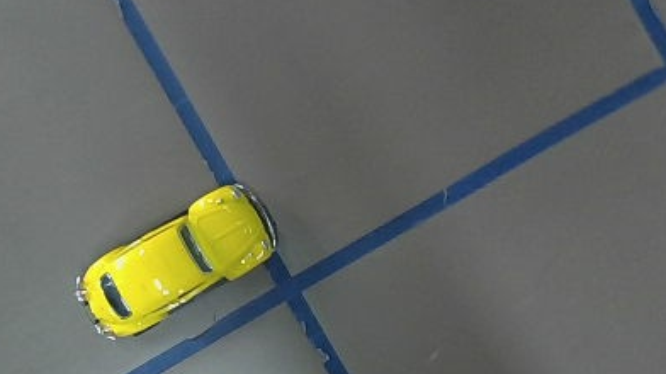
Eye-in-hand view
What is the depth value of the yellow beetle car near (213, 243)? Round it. The depth is 39 centimeters.
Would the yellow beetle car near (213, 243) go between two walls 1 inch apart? no
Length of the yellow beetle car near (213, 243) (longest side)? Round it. 11 centimeters.
